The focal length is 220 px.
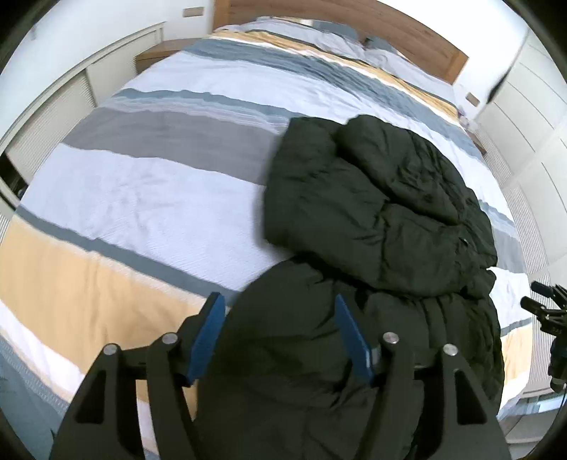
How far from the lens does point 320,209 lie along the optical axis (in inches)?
10.27

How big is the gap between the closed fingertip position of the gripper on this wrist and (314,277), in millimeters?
112

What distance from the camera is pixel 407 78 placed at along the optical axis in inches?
33.75

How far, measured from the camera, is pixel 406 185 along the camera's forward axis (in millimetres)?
276

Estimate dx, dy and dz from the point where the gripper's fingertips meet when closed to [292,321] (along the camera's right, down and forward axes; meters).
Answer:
(0.012, 0.050, 0.080)

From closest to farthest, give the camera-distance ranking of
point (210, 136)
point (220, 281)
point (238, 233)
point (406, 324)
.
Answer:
1. point (406, 324)
2. point (220, 281)
3. point (238, 233)
4. point (210, 136)

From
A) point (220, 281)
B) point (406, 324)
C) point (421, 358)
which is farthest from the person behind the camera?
point (220, 281)

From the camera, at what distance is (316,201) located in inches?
10.54

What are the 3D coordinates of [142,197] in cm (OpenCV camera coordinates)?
(-21.9, -6.3, 29.0)

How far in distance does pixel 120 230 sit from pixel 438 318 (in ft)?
1.527

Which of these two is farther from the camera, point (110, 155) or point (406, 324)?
point (110, 155)

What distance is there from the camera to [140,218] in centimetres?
27.4

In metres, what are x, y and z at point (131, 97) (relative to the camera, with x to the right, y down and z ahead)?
(-0.410, -0.388, 0.397)

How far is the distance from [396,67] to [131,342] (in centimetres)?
155.9

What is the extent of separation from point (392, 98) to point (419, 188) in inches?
27.99

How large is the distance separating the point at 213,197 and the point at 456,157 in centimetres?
85.4

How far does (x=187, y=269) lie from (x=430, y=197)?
0.351m

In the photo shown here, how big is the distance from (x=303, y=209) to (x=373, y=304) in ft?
0.461

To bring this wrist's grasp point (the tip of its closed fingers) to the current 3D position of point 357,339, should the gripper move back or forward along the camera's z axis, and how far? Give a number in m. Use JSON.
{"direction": "back", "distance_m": 0.054}

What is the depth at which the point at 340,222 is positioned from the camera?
25.2cm

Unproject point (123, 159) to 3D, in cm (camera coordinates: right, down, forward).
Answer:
(-30.1, -15.1, 31.5)

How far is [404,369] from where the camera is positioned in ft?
0.174

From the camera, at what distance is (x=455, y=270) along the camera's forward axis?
0.766ft

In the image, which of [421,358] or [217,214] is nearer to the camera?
[421,358]

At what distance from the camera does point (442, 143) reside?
59.8 cm

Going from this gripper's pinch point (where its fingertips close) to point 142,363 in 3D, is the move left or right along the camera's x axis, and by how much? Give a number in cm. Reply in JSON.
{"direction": "left", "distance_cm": 5.2}
